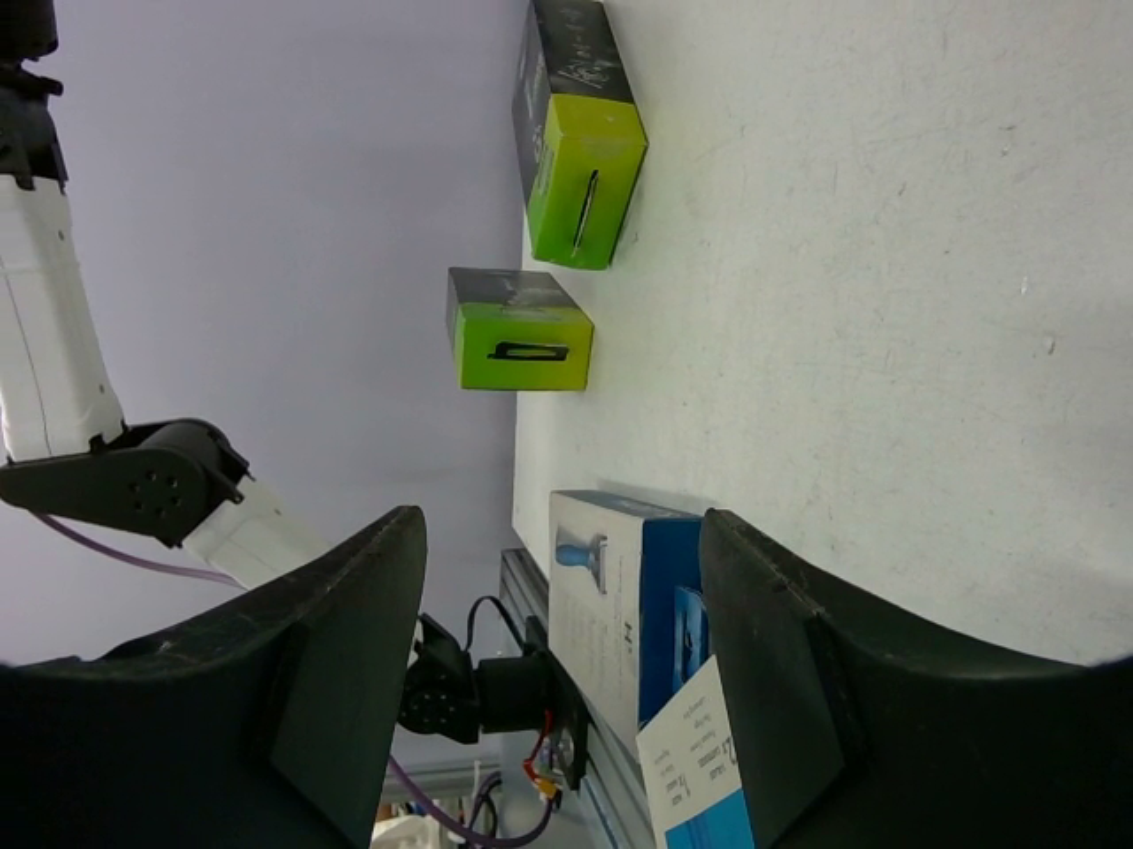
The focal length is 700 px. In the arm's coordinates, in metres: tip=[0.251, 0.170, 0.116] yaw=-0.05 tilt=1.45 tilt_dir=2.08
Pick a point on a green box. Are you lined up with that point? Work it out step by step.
Green box: pixel (579, 133)
Where the gripper would land if it went straight down: (987, 511)
Gap right in the picture: about -0.222 m
Gap up in the picture: about 0.221 m
Picture right, in the arm's axes = (cos(yaw), sin(yaw)) = (cos(-0.05), sin(-0.05)) = (0.999, -0.050)
Picture up, in the arm's axes = (-sin(yaw), cos(yaw)) = (0.050, 0.999)
Move = gap right * picture right + gap up * picture up = -0.222 * (0.999, -0.050) + 0.221 * (0.050, 0.999) = (-0.211, 0.232) m
Target = tip + move = (0.251, 0.170) + (-0.211, 0.232) = (0.040, 0.402) m
Length of the move = sqrt((-0.211)^2 + 0.232^2) = 0.314 m
Lined up (within 0.02 m)? 0.314 >= 0.02, so no
